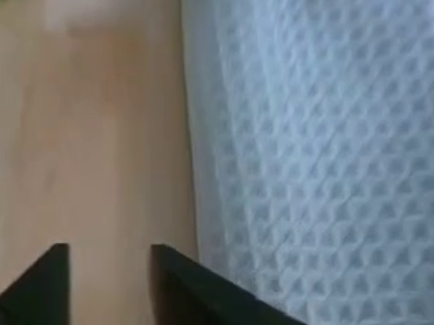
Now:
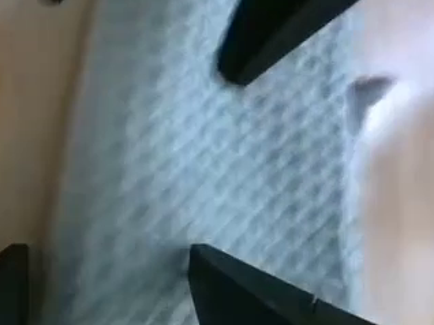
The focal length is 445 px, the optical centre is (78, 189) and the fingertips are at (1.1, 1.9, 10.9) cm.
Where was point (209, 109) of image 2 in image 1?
[288, 36]
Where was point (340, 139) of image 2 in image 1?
[428, 14]
